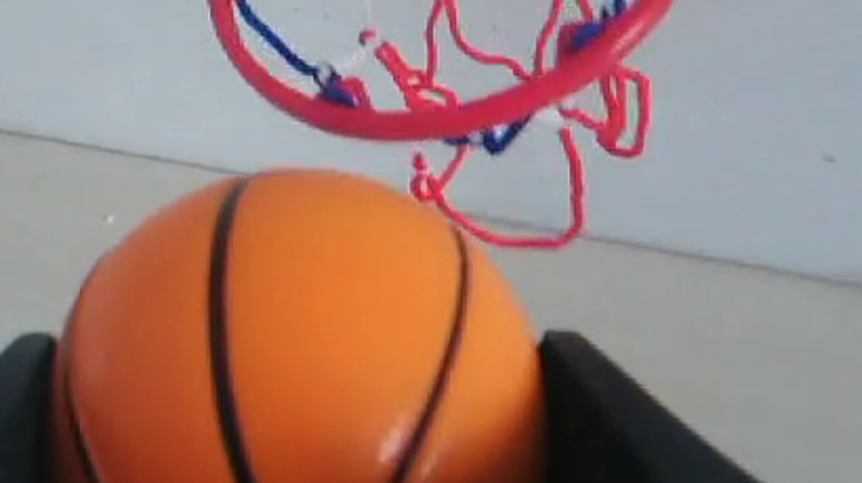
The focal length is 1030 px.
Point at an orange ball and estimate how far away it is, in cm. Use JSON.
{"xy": [299, 408], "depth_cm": 9.0}
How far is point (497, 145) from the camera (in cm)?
37.4
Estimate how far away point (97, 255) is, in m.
0.500
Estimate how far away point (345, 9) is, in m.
0.356
